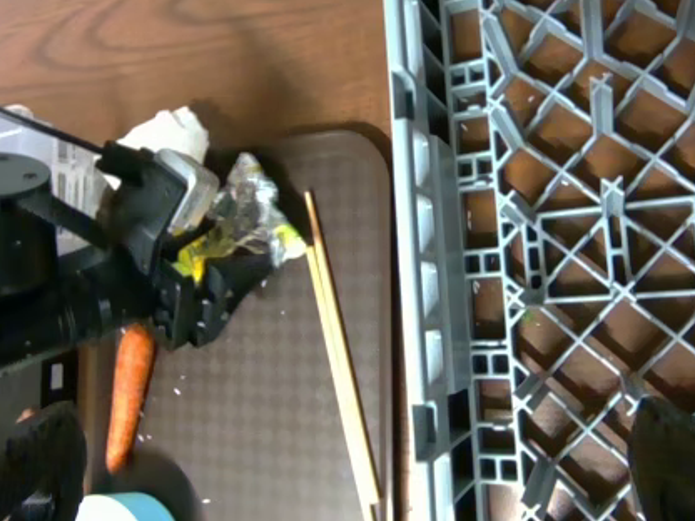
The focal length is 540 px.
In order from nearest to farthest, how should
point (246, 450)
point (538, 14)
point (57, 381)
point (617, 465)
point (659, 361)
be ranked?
point (617, 465) < point (659, 361) < point (538, 14) < point (246, 450) < point (57, 381)

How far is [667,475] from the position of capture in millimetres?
81

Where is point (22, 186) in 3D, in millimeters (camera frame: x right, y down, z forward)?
(-167, -39, 282)

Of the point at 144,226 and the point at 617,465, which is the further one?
the point at 144,226

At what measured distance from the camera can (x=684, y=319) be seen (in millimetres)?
315

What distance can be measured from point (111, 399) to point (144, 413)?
4.3cm

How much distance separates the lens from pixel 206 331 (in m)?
0.40

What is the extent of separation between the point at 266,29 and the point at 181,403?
0.34 meters

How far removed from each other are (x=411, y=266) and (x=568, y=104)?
0.16 m

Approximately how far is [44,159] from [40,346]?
229mm

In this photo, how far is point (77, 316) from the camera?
1.108ft

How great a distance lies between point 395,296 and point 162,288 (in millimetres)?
164

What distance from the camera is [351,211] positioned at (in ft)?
1.39

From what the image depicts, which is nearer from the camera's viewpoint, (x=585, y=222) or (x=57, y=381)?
(x=585, y=222)

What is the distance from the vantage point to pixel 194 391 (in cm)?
47.9

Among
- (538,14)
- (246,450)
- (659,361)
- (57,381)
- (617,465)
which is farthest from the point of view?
(57,381)

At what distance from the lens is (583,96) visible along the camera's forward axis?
0.35 m

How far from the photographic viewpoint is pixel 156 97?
20.97 inches

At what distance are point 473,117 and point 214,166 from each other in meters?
0.24

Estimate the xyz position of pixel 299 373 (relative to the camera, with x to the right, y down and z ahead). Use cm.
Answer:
(-3.7, 8.9, 43.4)

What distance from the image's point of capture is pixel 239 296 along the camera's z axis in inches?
16.64

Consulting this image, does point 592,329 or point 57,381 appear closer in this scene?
point 592,329

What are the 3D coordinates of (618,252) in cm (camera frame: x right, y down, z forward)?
(16.6, -0.5, 32.6)
